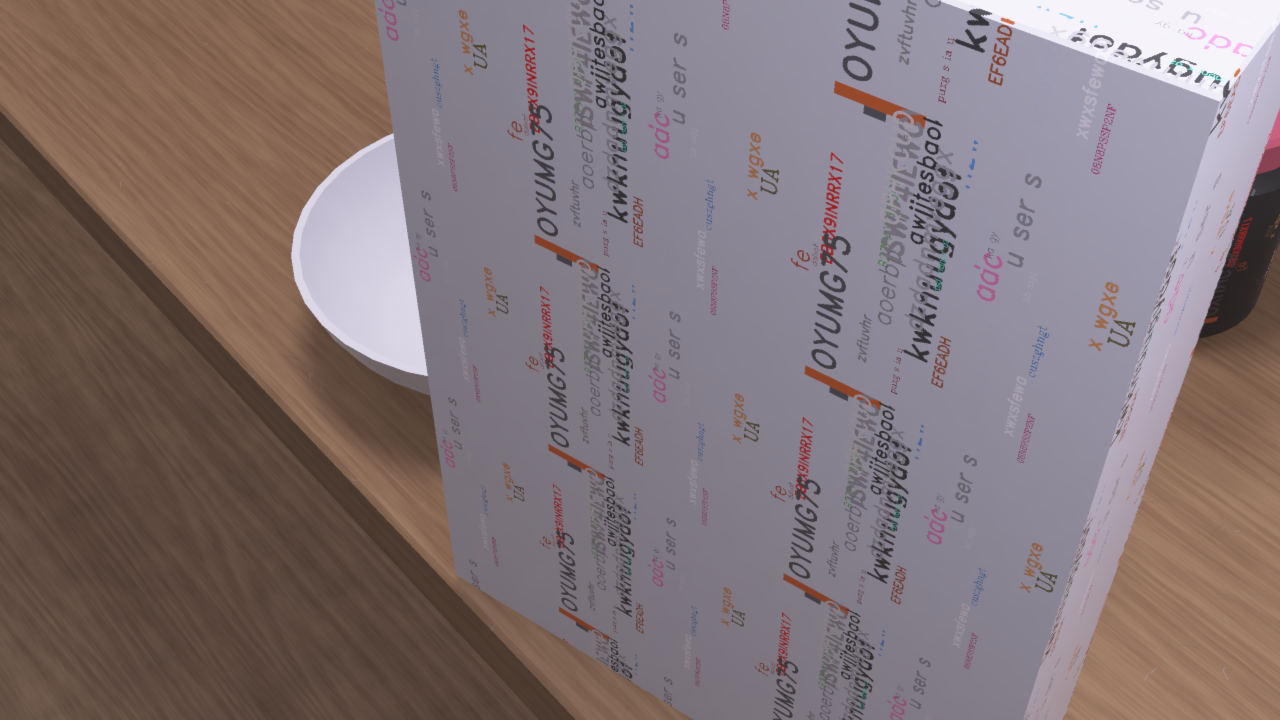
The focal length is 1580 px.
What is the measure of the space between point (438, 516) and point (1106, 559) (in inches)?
9.77

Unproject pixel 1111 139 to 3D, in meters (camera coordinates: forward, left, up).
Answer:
(0.277, -0.083, 0.039)

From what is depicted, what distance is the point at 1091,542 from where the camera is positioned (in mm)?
361

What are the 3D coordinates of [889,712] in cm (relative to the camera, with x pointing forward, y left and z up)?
(43.0, -6.8, -9.6)

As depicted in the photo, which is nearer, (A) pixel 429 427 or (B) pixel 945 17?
(B) pixel 945 17

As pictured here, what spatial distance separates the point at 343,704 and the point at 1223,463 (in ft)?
3.707

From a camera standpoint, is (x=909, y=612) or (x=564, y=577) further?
(x=564, y=577)

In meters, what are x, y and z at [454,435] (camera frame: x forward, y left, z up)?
(0.483, 0.057, -0.023)

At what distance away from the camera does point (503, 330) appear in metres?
0.431

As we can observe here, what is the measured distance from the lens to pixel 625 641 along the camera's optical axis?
1.629ft

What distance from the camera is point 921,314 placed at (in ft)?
1.087

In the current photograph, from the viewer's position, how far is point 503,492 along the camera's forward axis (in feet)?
1.593

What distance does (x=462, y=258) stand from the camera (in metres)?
0.422

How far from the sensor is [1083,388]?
1.038 ft

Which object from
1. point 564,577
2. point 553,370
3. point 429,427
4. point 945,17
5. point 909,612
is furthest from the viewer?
point 429,427

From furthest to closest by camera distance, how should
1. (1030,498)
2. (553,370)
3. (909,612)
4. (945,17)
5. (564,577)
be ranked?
(564,577), (553,370), (909,612), (1030,498), (945,17)

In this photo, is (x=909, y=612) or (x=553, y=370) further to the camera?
(x=553, y=370)

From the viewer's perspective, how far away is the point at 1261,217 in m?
0.573

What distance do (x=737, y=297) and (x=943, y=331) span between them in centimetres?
5.3

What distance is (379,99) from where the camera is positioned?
733 mm

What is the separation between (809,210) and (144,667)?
1391mm

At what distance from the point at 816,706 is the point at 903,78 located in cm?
21.7

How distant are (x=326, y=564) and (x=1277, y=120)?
1.270 meters
